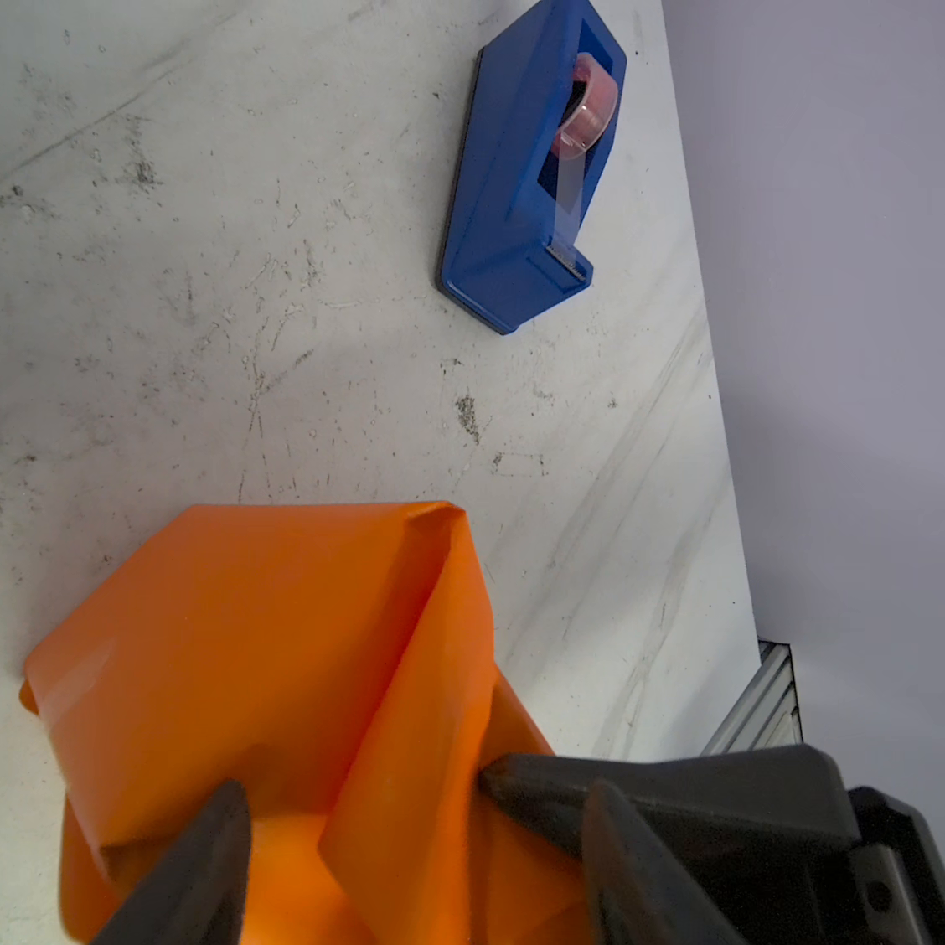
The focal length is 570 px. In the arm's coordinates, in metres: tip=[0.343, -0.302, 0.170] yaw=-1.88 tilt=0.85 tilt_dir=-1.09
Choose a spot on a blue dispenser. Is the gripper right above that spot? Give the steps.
Blue dispenser: at (505, 270)
Where the gripper would land: (336, 778)
Gap right in the picture ≈ 0.146 m
Gap up in the picture ≈ 0.176 m
Picture right, in the arm's axes = (cos(yaw), sin(yaw)) = (cos(-1.88), sin(-1.88)) = (-0.304, -0.953)
Picture up, in the arm's axes = (-sin(yaw), cos(yaw)) = (0.953, -0.304)
Move = gap right * picture right + gap up * picture up = 0.146 * (-0.304, -0.953) + 0.176 * (0.953, -0.304) = (0.123, -0.193) m
Goal = tip + move = (0.343, -0.302) + (0.123, -0.193) = (0.466, -0.495) m
Distance to move = sqrt(0.123^2 + (-0.193)^2) = 0.229 m
Lined up (within 0.02 m)? 0.229 >= 0.02, so no
